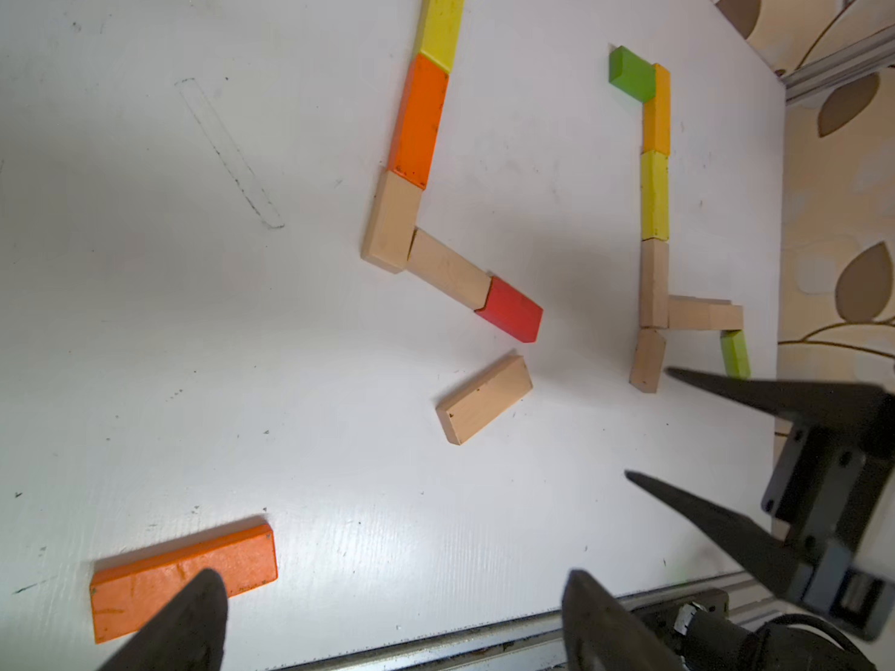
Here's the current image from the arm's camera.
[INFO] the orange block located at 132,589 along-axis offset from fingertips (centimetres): 7
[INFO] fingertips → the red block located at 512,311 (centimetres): 27
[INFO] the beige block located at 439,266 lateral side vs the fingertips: right
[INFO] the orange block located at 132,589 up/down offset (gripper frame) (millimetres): 99 down
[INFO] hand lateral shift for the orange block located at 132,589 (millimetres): 131 to the left
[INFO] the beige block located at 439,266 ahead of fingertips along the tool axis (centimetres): 23
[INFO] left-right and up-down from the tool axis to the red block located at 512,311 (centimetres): 10 to the right, 3 down
